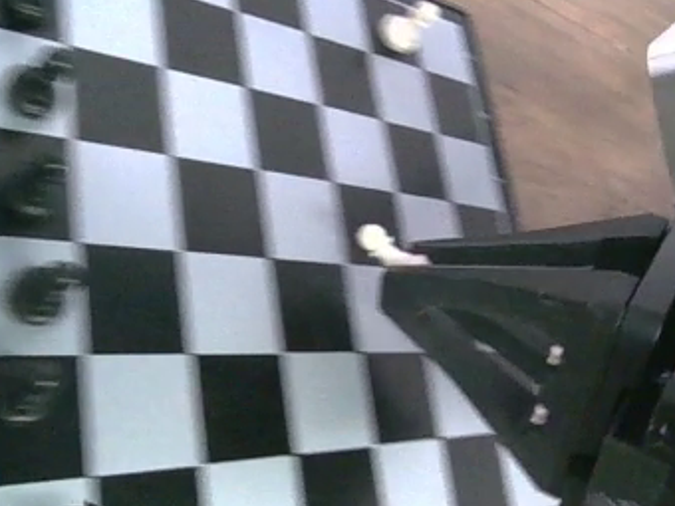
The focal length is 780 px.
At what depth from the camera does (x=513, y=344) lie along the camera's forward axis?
23.9 cm

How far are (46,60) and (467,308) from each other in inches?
5.20

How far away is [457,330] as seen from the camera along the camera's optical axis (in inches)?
9.35

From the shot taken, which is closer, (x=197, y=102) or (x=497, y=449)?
(x=197, y=102)

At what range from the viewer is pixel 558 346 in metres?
0.204

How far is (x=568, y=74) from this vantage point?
464 millimetres

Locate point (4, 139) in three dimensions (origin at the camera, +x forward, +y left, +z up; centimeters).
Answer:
(21.1, 9.0, 3.1)

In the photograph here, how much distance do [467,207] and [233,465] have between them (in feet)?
0.523

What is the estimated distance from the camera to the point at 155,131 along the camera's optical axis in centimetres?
24.4

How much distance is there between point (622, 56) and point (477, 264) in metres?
0.338

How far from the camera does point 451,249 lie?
0.248 metres

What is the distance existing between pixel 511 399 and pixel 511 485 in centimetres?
8.2

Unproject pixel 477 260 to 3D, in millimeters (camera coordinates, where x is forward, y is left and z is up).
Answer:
(245, -44, -3)

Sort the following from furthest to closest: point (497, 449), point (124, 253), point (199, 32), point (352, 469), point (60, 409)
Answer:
point (497, 449) → point (199, 32) → point (352, 469) → point (124, 253) → point (60, 409)

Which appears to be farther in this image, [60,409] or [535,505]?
[535,505]

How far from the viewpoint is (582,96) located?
46.6cm

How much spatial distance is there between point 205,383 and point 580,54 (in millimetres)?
357

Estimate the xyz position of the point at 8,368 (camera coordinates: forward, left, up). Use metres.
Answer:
(0.192, 0.081, -0.029)

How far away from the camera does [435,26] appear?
1.185ft

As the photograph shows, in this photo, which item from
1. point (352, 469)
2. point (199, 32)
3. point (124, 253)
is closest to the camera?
point (124, 253)

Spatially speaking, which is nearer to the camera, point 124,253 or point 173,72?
point 124,253

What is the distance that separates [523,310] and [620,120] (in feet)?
1.062

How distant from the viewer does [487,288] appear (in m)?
0.214
